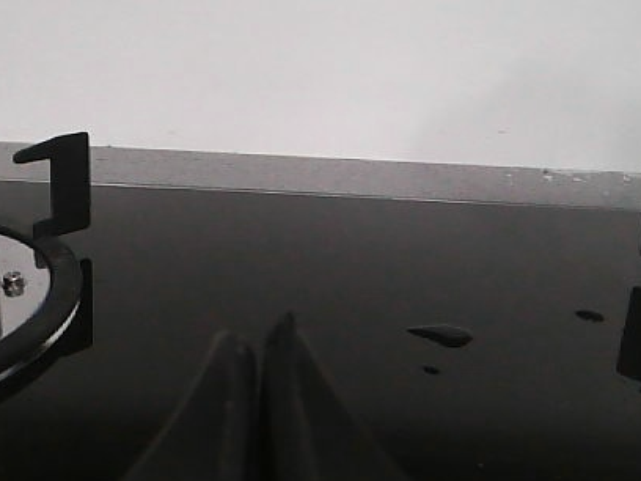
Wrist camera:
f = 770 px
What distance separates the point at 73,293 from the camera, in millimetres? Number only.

334

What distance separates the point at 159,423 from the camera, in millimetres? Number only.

265

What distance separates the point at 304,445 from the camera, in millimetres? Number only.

77

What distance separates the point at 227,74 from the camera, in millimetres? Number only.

545

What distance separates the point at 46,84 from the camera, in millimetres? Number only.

538

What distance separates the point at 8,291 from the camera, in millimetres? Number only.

329

